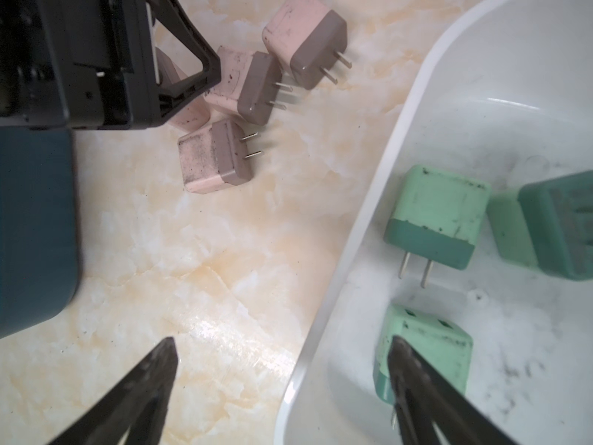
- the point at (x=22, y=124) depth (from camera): 0.089 metres
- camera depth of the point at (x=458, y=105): 0.166 metres
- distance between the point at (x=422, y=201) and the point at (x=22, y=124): 0.183 metres
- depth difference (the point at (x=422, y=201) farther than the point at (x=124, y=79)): 0.049 metres
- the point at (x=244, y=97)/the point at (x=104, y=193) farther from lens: The point at (x=104, y=193)
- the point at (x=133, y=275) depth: 0.212 metres
